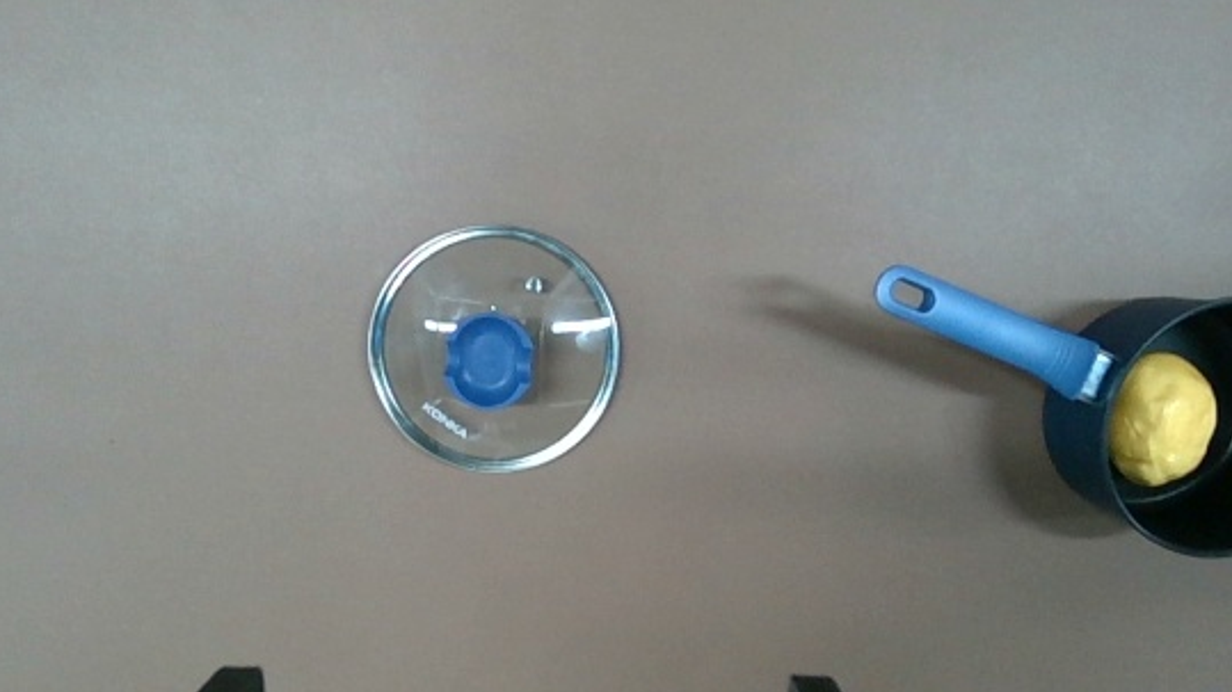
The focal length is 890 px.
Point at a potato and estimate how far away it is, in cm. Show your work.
Location: (1166, 421)
Edges: (1141, 485), (1183, 360)
Span in pixels = √((1183 - 1141)² + (485 - 360)²) = 132 px
Actual span ≈ 8.9 cm
Distance from the camera = focal length · actual span / span in pixels = 890 · 8.9 / 132 = 60.0 cm
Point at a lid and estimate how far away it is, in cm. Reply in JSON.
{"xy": [497, 350], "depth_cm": 56.3}
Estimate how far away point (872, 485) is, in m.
0.643
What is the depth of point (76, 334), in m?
0.606
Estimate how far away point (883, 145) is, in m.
0.603
